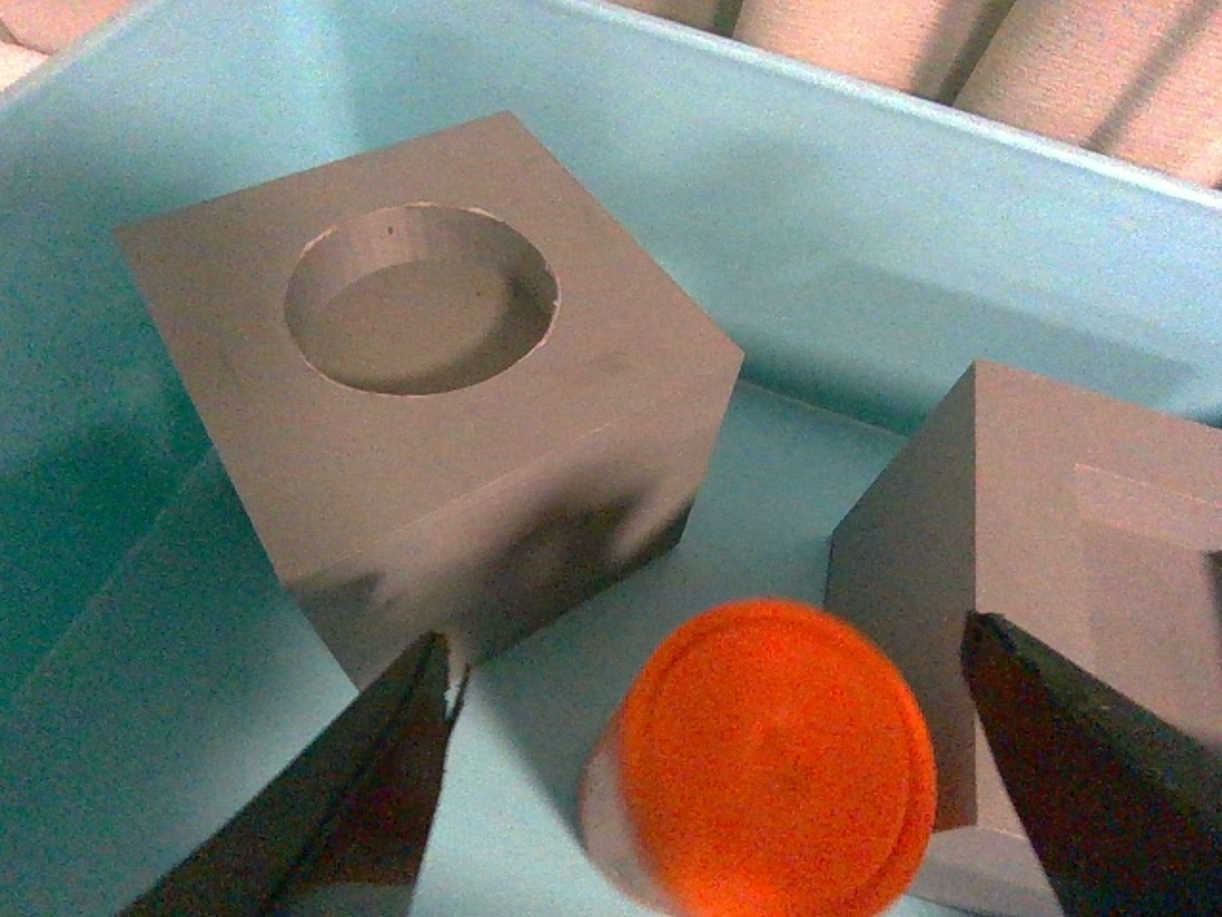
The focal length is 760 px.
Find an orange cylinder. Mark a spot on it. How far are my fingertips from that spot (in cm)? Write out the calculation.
Where the fingertips would meet: pixel (671, 638), depth: about 10.0 cm
Orange cylinder: pixel (779, 753), depth: about 10.6 cm
Forward = object depth - fingertip depth = 10.6 - 10.0 = 0.6 cm
Right of the fingertips: about 1.6 cm
Down from the fingertips: about 1.8 cm
Total distance = sqrt(forward^2 + right^2 + down^2) = sqrt(0.6^2 + 1.6^2 + 1.8^2) = 2.5 cm
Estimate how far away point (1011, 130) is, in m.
0.168
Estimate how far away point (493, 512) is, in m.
0.133
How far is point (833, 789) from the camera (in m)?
0.104
